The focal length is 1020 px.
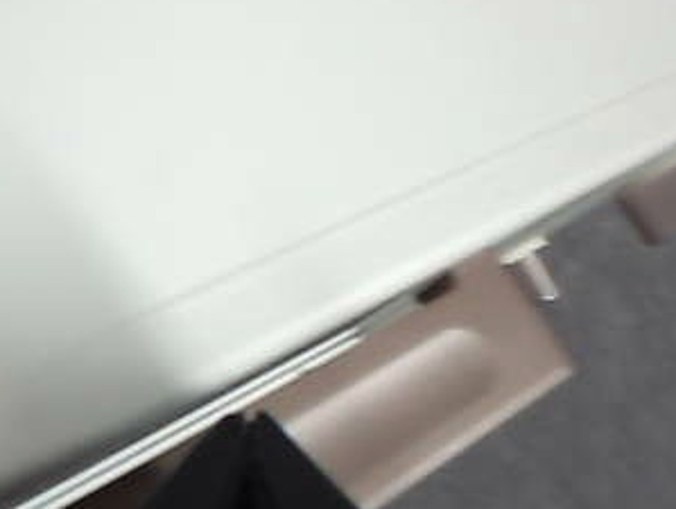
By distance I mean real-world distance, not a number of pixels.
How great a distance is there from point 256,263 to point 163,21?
0.05 meters

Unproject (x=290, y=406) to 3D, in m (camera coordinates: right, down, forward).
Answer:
(-0.008, 0.026, 0.178)

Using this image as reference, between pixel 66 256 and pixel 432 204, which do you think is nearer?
pixel 66 256

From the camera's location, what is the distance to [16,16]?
6.30 inches

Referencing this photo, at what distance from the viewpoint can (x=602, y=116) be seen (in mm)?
221

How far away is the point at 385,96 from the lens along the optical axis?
0.19 metres

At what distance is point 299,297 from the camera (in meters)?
0.17

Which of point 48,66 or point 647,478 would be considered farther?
point 647,478

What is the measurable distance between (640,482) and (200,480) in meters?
0.38

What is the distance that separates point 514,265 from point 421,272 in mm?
76

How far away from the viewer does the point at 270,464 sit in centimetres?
11.3

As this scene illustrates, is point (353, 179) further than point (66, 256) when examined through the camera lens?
Yes

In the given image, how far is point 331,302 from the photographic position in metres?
0.17

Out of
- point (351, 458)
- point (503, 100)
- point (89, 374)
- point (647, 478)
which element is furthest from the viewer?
point (647, 478)

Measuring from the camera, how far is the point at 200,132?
0.555 ft

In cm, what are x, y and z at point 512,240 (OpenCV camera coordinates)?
(3.4, -0.3, 20.5)

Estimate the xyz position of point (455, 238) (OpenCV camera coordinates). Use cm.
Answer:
(2.1, -0.3, 18.8)

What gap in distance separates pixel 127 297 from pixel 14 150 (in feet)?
0.09

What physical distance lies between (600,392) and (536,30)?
27.3 centimetres

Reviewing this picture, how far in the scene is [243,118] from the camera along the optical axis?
0.572 feet

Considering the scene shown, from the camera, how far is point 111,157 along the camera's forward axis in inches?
6.27

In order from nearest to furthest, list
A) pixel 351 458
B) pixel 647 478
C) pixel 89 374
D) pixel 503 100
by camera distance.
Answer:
pixel 89 374 < pixel 351 458 < pixel 503 100 < pixel 647 478

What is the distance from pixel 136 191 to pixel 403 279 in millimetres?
49
